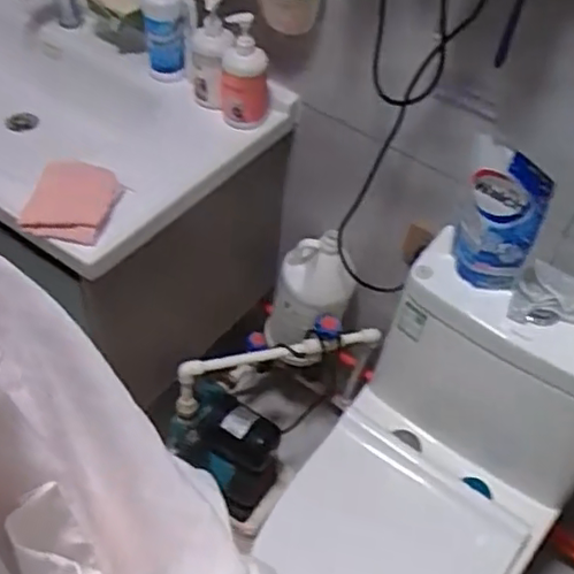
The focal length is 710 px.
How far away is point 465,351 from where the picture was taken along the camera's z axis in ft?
3.609

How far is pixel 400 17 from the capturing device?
913 millimetres

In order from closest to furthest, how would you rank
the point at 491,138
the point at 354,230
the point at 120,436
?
the point at 120,436 → the point at 491,138 → the point at 354,230

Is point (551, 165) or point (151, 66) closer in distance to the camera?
point (551, 165)

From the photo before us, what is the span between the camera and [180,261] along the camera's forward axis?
61.31 inches

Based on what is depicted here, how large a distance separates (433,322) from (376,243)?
301mm

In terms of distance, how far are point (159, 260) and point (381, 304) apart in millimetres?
511

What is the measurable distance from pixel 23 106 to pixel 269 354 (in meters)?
0.666

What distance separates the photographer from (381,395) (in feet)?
4.250

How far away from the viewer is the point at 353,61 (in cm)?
102.9

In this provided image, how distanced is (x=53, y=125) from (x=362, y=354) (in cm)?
79.3

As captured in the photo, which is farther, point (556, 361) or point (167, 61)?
point (167, 61)

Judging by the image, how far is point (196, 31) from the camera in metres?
1.147

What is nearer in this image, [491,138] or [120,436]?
[120,436]

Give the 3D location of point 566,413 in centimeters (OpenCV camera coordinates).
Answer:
(42.1, 19.1, 104.9)

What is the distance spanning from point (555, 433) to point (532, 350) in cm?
14.7

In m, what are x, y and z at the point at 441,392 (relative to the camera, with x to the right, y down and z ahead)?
(0.263, 0.180, 1.193)

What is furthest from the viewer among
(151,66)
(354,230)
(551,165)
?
(354,230)

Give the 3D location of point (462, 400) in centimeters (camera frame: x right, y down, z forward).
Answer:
(29.3, 19.0, 116.5)

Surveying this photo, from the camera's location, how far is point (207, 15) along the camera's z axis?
3.618 ft

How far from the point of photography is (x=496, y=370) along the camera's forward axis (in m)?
1.080

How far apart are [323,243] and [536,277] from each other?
1.279 feet

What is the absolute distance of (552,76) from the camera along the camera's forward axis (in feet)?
3.132
